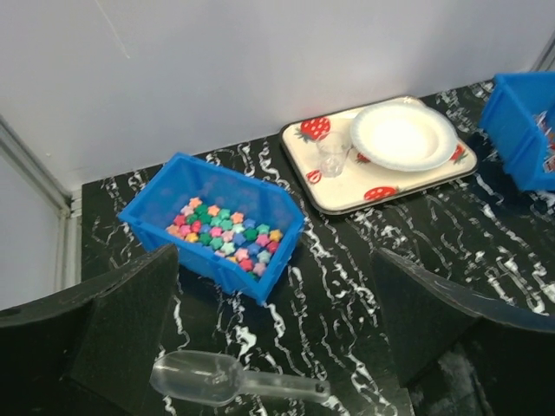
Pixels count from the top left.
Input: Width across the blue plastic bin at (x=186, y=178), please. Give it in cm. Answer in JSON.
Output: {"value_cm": 17.1}
